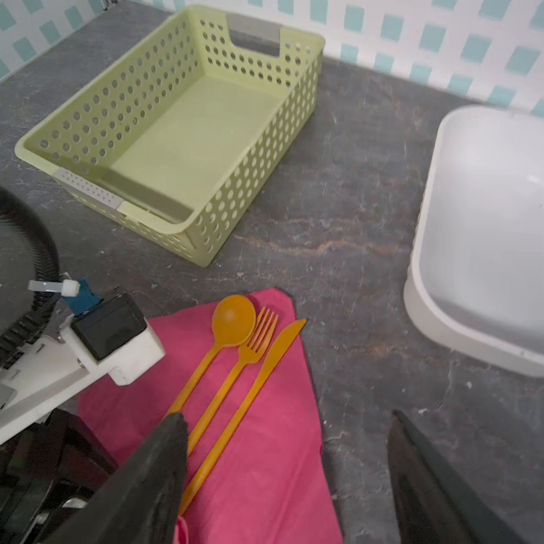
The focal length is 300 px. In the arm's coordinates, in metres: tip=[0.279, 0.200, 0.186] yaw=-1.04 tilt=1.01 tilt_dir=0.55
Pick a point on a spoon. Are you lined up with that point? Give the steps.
Spoon: at (235, 310)
Going straight down, the gripper lands at: (293, 447)
Gap right in the picture ≈ -0.051 m
Gap up in the picture ≈ 0.104 m
Picture right, in the arm's axes = (cos(yaw), sin(yaw)) = (cos(-1.04), sin(-1.04)) = (0.506, -0.862)
Picture up, in the arm's axes = (-sin(yaw), cos(yaw)) = (0.862, 0.506)
Move = gap right × picture right + gap up × picture up = -0.051 × (0.506, -0.862) + 0.104 × (0.862, 0.506) = (0.064, 0.097) m
Target = tip + move = (0.279, 0.200) + (0.064, 0.097) = (0.343, 0.297) m
Length of the move = √(0.064² + 0.097²) = 0.116 m
Lined up (within 0.02 m)? 0.116 ≥ 0.02, so no
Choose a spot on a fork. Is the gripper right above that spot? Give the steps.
Fork: at (253, 350)
Going straight down, the gripper lands at: (293, 447)
Gap right in the picture ≈ -0.035 m
Gap up in the picture ≈ 0.073 m
Picture right, in the arm's axes = (cos(yaw), sin(yaw)) = (cos(-1.04), sin(-1.04)) = (0.506, -0.862)
Picture up, in the arm's axes = (-sin(yaw), cos(yaw)) = (0.862, 0.506)
Move = gap right × picture right + gap up × picture up = -0.035 × (0.506, -0.862) + 0.073 × (0.862, 0.506) = (0.045, 0.067) m
Target = tip + move = (0.279, 0.200) + (0.045, 0.067) = (0.324, 0.267) m
Length of the move = √(0.045² + 0.067²) = 0.081 m
Lined up (within 0.02 m)? 0.081 ≥ 0.02, so no
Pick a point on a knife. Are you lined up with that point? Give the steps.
Knife: at (289, 333)
Going straight down, the gripper lands at: (293, 447)
Gap right in the picture ≈ -0.001 m
Gap up in the picture ≈ 0.087 m
Picture right, in the arm's axes = (cos(yaw), sin(yaw)) = (cos(-1.04), sin(-1.04)) = (0.506, -0.862)
Picture up, in the arm's axes = (-sin(yaw), cos(yaw)) = (0.862, 0.506)
Move = gap right × picture right + gap up × picture up = -0.001 × (0.506, -0.862) + 0.087 × (0.862, 0.506) = (0.074, 0.045) m
Target = tip + move = (0.279, 0.200) + (0.074, 0.045) = (0.353, 0.245) m
Length of the move = √(0.074² + 0.045²) = 0.087 m
Lined up (within 0.02 m)? 0.087 ≥ 0.02, so no
